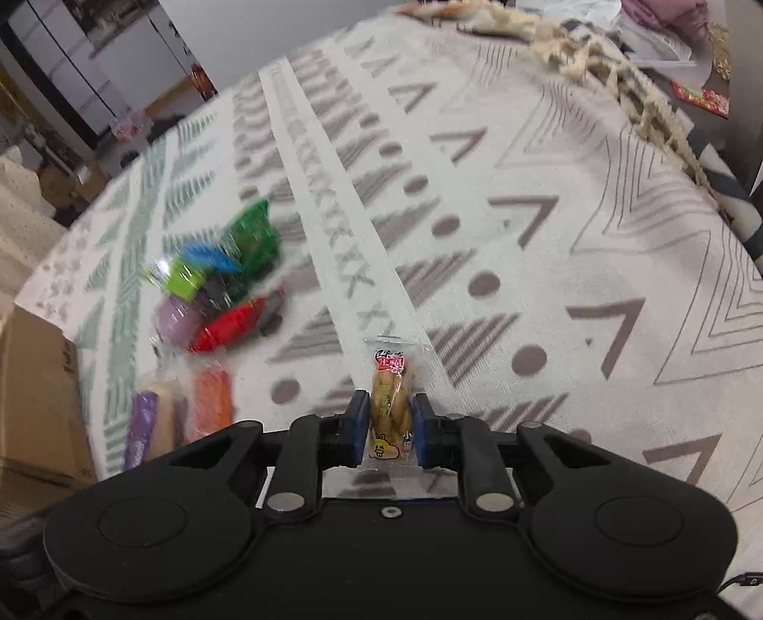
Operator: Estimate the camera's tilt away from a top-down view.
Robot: 30 deg
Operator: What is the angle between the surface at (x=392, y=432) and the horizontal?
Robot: 24 deg
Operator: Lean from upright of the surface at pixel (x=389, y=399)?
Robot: 80 deg
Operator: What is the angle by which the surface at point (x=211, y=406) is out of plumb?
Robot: 55 deg
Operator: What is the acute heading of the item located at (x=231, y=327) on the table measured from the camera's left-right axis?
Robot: 38 deg
